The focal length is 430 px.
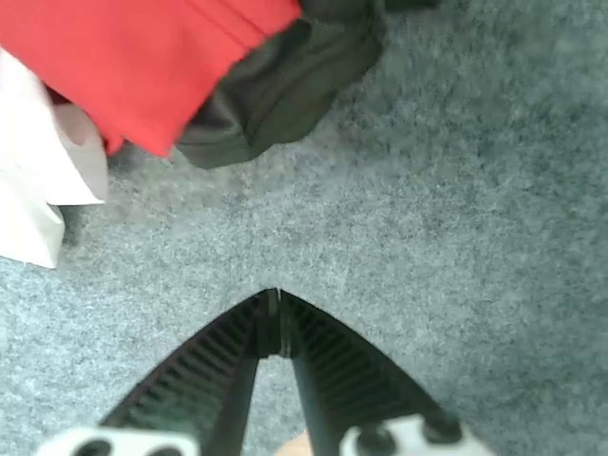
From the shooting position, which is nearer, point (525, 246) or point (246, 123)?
point (246, 123)

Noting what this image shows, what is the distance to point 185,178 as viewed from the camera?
0.496 feet

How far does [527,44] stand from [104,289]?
0.564 feet

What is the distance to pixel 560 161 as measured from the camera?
0.164m

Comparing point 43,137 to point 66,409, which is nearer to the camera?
point 43,137

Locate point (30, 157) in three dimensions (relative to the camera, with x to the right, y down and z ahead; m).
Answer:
(-0.070, -0.018, 0.116)

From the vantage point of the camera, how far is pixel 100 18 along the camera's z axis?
0.087 metres

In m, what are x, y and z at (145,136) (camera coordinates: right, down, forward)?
(-0.037, -0.022, 0.108)

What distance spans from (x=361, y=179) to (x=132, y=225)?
0.283 feet

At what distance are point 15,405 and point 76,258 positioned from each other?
0.241ft

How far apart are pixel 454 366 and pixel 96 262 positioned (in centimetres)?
16.4

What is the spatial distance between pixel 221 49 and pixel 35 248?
9.2 cm

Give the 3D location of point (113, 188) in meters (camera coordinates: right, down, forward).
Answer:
(-0.062, -0.013, 0.148)

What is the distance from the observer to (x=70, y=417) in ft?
0.605

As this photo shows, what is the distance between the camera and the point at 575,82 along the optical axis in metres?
0.150

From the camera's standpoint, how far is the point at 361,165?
0.163 m

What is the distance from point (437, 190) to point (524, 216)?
41mm

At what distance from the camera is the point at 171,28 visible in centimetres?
9.1

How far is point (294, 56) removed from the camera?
0.363 feet

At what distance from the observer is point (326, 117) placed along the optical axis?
15.0cm
